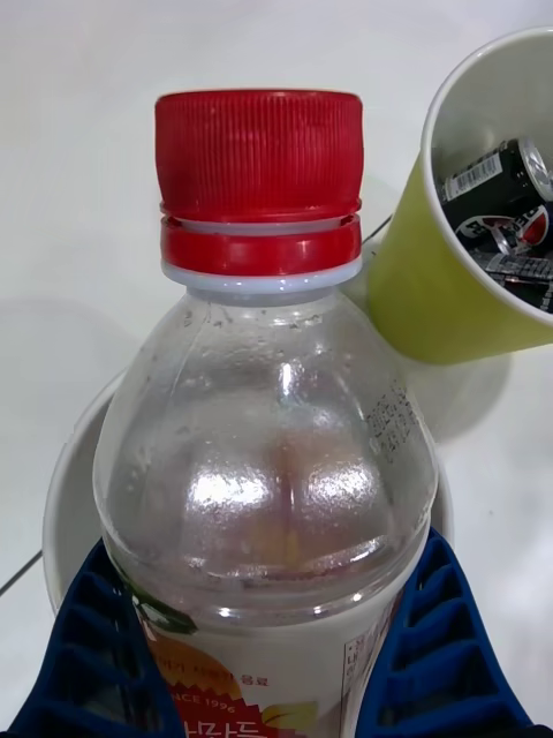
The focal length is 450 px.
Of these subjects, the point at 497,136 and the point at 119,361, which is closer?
the point at 497,136

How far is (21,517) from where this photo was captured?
43.2 cm

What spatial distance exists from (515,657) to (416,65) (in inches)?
26.36

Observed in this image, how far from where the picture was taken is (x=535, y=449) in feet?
1.57

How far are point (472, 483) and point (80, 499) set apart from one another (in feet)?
1.27

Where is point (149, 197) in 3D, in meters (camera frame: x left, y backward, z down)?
(0.137, -0.492, -0.190)

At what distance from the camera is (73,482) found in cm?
23.4

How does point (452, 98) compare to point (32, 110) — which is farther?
point (32, 110)

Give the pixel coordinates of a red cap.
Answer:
(260,173)

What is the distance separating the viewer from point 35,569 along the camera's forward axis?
42.5 cm

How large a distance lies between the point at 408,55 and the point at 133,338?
0.48 m

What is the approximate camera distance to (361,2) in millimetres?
559

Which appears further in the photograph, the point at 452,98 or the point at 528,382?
the point at 528,382

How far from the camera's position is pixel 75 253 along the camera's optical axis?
1.563 ft

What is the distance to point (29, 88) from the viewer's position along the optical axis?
502mm

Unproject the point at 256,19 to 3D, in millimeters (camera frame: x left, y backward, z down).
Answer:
(22, -543, -426)

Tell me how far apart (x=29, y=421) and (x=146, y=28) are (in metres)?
0.47

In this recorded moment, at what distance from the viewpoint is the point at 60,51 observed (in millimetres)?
513
